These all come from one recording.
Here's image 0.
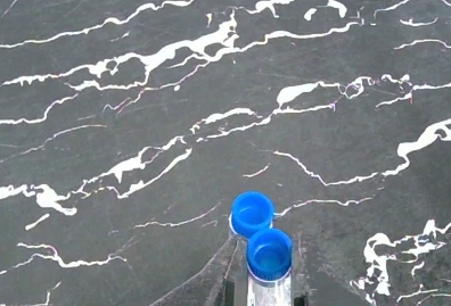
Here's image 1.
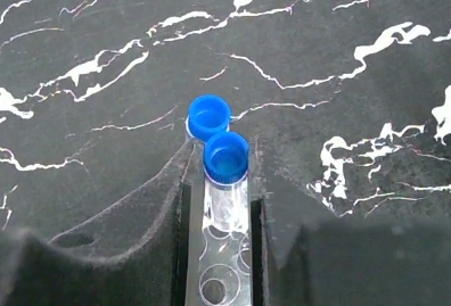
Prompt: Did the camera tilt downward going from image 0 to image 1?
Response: yes

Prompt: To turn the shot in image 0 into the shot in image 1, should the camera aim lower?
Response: yes

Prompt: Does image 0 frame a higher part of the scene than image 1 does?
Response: yes

